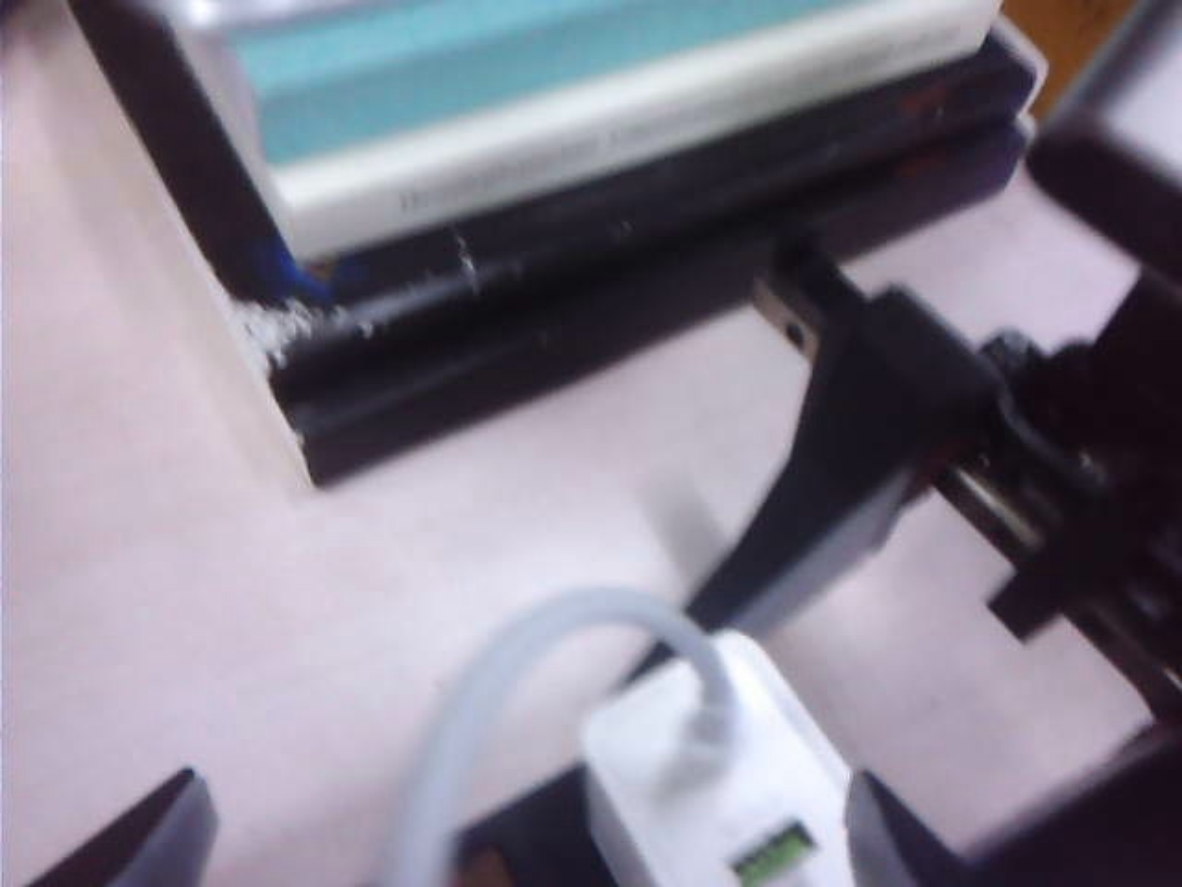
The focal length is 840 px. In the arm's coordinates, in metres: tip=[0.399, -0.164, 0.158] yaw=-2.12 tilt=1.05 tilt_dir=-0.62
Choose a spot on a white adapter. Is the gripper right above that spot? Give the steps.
White adapter: pixel (687, 812)
Where the gripper would land: (502, 857)
Error right in the image ≈ 0.024 m
Error up in the image ≈ 0.001 m
Image right, in the arm's axes = (cos(yaw), sin(yaw)) = (cos(-2.12), sin(-2.12)) = (-0.522, -0.853)
Image up, in the arm's axes = (-sin(yaw), cos(yaw)) = (0.853, -0.522)
Move = error right × image right + error up × image up = 0.024 × (-0.522, -0.853) + 0.001 × (0.853, -0.522) = (-0.012, -0.021) m
Goal = tip + move = (0.399, -0.164) + (-0.012, -0.021) = (0.387, -0.185) m
Distance to move = √((-0.012)² + (-0.021)²) = 0.024 m
Lined up (within 0.02 m)? 0.024 ≥ 0.02, so no
